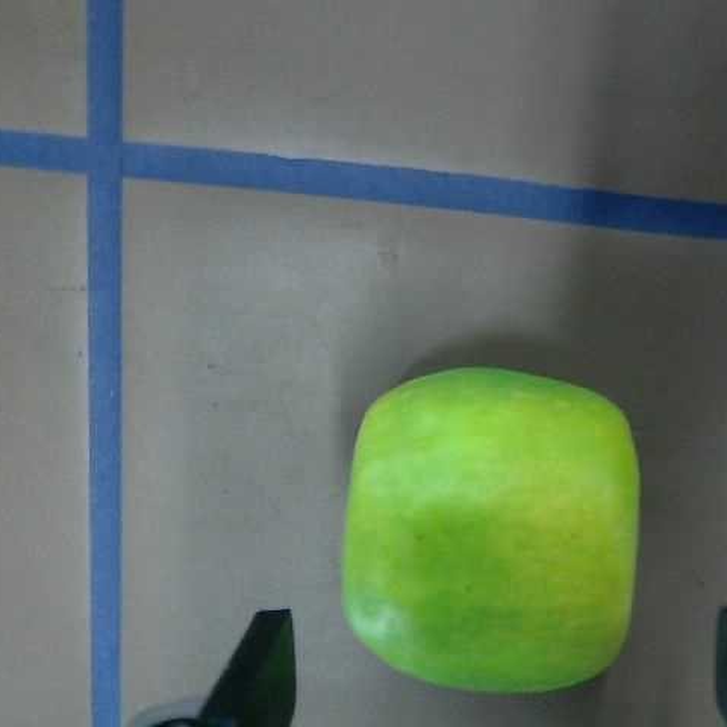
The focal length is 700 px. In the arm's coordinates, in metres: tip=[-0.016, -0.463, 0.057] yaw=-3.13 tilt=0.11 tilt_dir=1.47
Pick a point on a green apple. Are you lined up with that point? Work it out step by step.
Green apple: at (491, 523)
Spot straight below the gripper: (508, 617)
Offset right in the image ~ -0.005 m
Offset up in the image ~ 0.028 m
Image right, in the arm's axes = (cos(yaw), sin(yaw)) = (cos(-3.13), sin(-3.13)) = (-1.000, -0.012)
Image up, in the arm's axes = (-sin(yaw), cos(yaw)) = (0.012, -1.000)
Move = offset right * image right + offset up * image up = -0.005 * (-1.000, -0.012) + 0.028 * (0.012, -1.000) = (0.005, -0.028) m
Goal = tip + move = (-0.016, -0.463) + (0.005, -0.028) = (-0.011, -0.491) m
Length of the move = sqrt(0.005**2 + (-0.028)**2) = 0.028 m
Lined up (within 0.02 m)? 0.028 >= 0.02, so no
